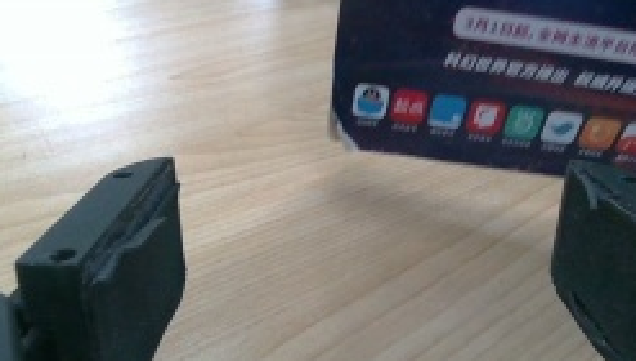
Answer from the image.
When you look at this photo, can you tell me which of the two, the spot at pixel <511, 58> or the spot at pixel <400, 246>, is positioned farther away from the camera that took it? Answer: The spot at pixel <400, 246>.
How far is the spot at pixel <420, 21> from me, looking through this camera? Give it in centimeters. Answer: Roughly 19.5 centimeters from the viewpoint.
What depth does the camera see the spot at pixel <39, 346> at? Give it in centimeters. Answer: Somewhere near 7.0 centimeters.
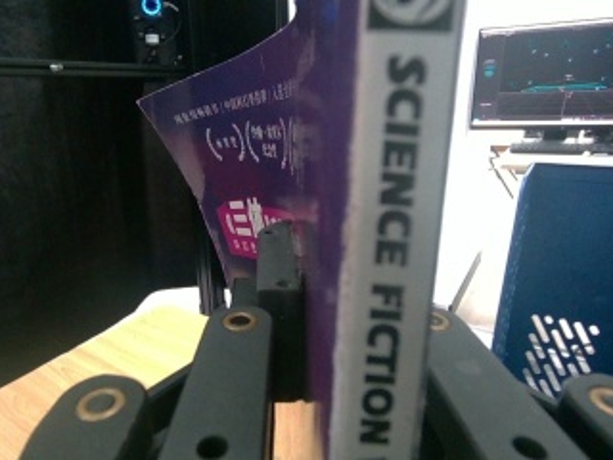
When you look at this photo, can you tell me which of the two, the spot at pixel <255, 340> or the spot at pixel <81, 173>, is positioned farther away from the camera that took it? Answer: The spot at pixel <81, 173>.
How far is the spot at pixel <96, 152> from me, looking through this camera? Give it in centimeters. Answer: Roughly 128.8 centimeters from the viewpoint.
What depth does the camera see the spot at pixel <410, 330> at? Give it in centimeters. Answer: Somewhere near 4.8 centimeters.
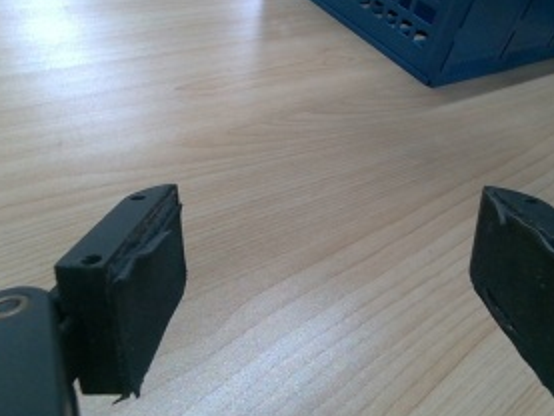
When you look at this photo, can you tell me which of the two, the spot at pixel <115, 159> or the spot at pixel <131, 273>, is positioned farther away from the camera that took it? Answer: The spot at pixel <115, 159>.
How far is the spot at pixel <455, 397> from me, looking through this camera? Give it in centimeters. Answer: Roughly 17.1 centimeters from the viewpoint.
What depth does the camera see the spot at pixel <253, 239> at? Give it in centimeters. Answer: Somewhere near 21.4 centimeters.
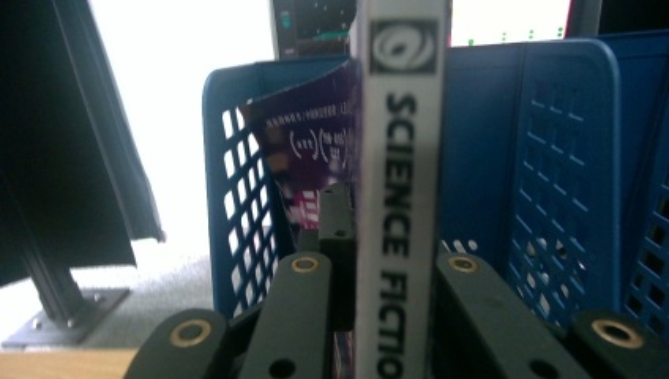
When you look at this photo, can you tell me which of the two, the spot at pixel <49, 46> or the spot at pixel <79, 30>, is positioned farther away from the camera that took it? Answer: The spot at pixel <79, 30>.
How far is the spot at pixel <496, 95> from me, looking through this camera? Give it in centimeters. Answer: Roughly 20.9 centimeters from the viewpoint.
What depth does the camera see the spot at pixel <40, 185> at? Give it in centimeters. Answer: Somewhere near 116.6 centimeters.
